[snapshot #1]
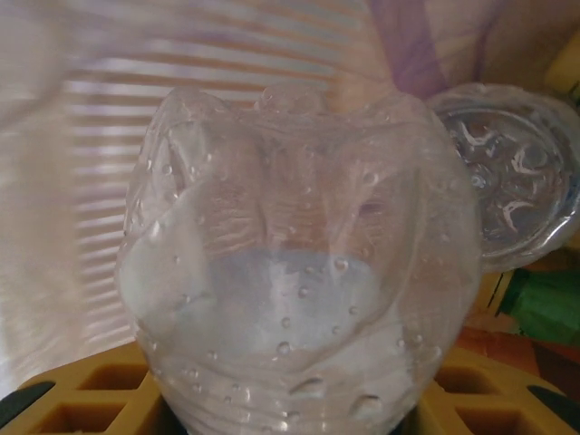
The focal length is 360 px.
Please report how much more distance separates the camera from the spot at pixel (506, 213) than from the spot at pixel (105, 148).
1.1 inches
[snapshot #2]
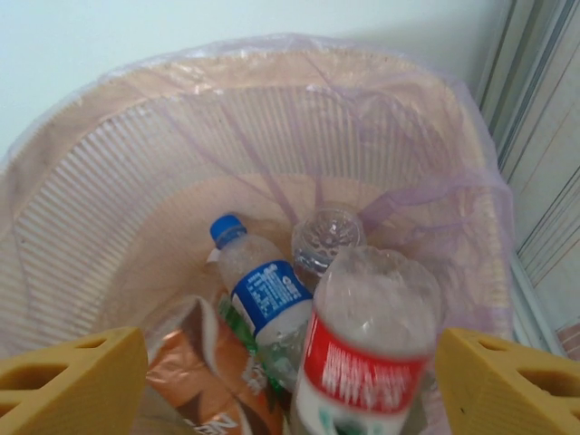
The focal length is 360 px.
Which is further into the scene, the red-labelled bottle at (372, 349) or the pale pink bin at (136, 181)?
the pale pink bin
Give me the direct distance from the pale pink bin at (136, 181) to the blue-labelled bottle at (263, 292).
5.0 inches
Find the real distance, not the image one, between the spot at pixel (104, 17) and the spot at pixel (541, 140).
19.3 inches
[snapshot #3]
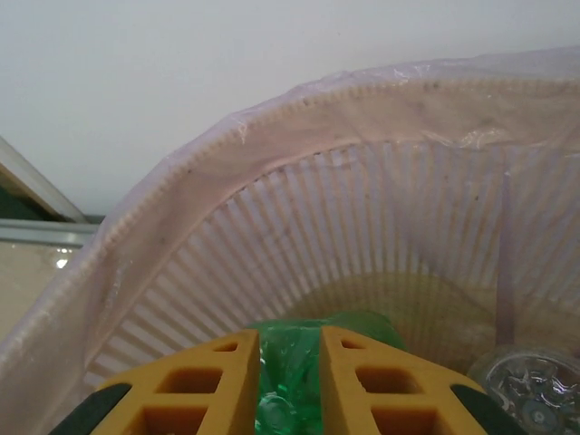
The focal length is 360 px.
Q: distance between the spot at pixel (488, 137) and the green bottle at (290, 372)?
3.8 inches
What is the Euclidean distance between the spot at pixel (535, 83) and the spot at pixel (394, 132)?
1.5 inches
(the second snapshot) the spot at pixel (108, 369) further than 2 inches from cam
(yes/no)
yes
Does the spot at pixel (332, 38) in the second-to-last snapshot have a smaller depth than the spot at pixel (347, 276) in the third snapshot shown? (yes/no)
no
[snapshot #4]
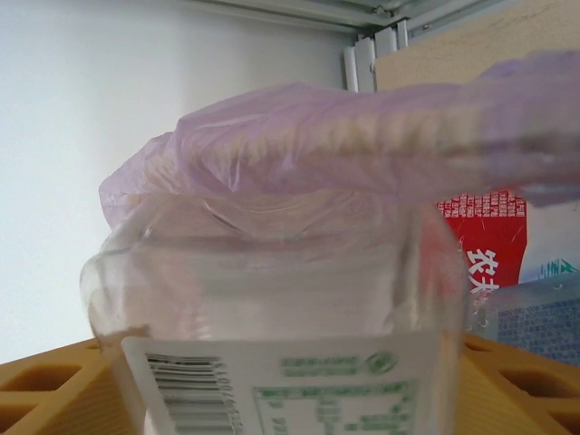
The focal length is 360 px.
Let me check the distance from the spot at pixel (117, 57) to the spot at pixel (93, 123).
2.6 inches
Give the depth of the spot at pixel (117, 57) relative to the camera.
12.7 inches
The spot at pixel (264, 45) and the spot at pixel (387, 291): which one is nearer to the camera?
the spot at pixel (387, 291)
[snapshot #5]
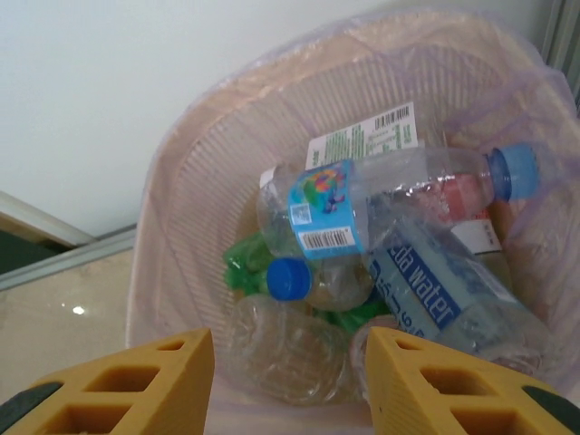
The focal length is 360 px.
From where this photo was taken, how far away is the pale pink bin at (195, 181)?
11.2 inches
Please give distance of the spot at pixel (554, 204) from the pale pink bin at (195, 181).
9.2 inches
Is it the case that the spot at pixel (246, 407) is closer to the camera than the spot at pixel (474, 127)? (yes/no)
yes
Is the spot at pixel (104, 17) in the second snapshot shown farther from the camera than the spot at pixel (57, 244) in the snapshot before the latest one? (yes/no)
yes
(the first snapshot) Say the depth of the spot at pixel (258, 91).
4.6 inches
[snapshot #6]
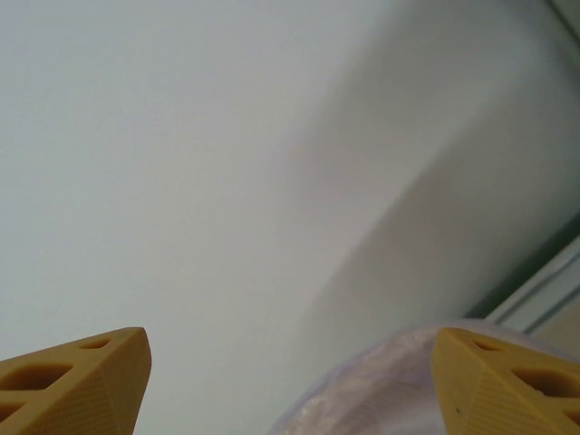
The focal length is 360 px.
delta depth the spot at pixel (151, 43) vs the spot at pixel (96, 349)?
7.1 inches
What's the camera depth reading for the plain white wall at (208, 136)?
12.0 inches
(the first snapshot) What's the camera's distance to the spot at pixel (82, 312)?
4.6 inches
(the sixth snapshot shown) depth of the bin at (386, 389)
6.9 inches
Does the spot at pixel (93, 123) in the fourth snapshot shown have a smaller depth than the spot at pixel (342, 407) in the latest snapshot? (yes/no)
no
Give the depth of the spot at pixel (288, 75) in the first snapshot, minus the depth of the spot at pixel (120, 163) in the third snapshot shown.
-16.1 inches
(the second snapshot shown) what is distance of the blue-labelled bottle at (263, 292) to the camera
10.6 inches
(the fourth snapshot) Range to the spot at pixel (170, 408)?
2.8 inches
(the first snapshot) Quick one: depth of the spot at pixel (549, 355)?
5.0 inches
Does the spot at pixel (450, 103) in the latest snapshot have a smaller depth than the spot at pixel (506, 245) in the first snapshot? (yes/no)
no
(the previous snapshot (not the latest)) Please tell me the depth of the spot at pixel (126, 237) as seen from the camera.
27.7 inches
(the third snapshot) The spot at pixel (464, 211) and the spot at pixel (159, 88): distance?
14.3 inches
